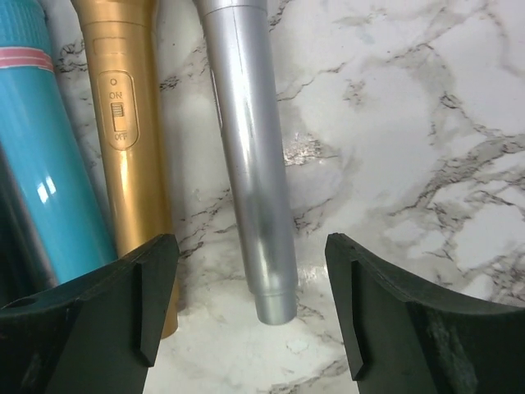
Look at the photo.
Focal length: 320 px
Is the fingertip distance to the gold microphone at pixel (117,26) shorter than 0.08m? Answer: no
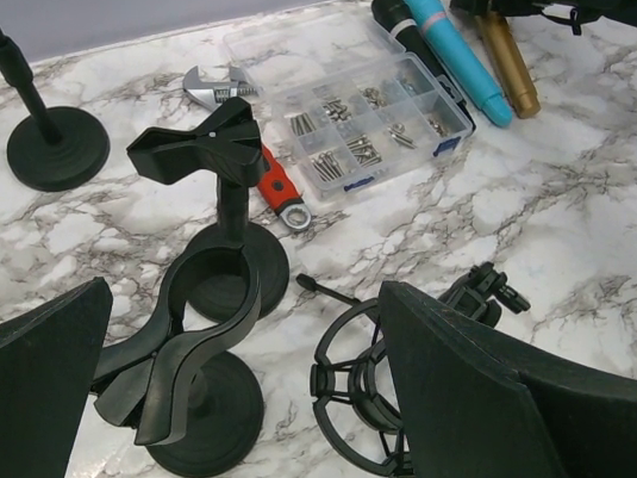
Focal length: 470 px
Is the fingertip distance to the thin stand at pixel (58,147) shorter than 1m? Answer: yes
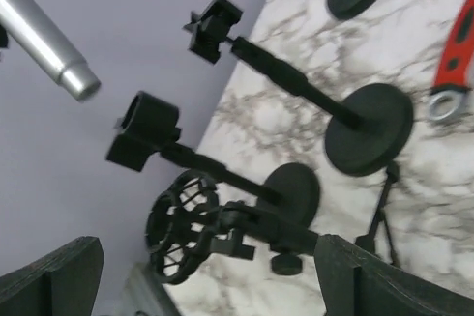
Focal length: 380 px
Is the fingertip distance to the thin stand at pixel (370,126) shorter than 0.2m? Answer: no
